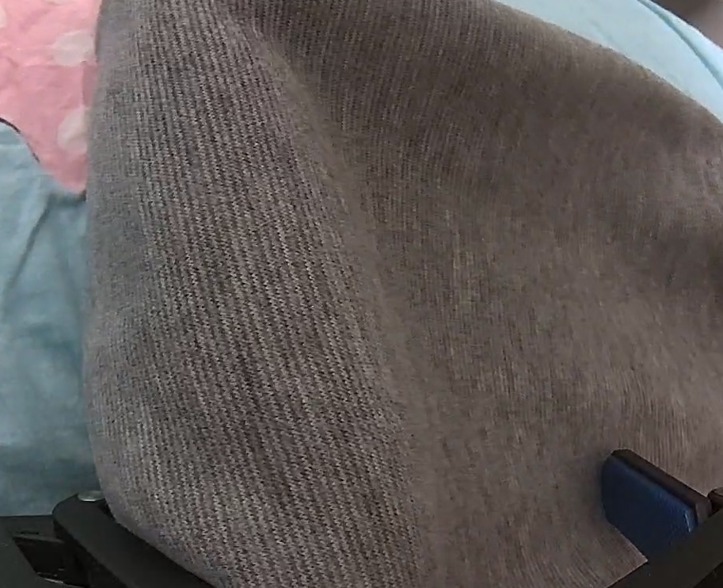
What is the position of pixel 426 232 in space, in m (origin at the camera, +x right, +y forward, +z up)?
(0.012, 0.106, 0.011)

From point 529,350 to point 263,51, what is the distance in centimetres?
7.6

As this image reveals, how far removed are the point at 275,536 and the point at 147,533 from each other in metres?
0.021

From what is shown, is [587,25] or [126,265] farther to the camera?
[587,25]

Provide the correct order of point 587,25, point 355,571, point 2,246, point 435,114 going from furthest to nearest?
point 587,25, point 2,246, point 435,114, point 355,571

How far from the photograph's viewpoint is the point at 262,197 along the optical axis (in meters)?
0.081

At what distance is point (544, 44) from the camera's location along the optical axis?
114 mm

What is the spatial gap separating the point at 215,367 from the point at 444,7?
7.6cm

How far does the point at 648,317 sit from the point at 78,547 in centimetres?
13.6

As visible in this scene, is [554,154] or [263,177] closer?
[263,177]

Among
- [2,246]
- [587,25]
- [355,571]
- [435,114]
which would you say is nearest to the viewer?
[355,571]

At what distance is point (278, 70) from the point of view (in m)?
0.089

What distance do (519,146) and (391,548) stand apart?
0.081 m

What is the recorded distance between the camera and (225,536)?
0.234 feet

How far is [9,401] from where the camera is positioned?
0.115 metres

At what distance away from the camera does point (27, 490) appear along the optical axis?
11.0cm

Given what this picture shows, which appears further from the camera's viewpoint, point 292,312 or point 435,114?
point 435,114

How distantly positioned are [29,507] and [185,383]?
6.9cm

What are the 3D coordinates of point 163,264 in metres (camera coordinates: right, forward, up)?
(-0.027, 0.078, 0.004)

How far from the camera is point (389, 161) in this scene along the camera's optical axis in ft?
0.338

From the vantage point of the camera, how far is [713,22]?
4.816 feet

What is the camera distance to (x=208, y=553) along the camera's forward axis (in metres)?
0.071

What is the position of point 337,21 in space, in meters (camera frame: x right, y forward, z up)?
(-0.005, 0.095, 0.047)
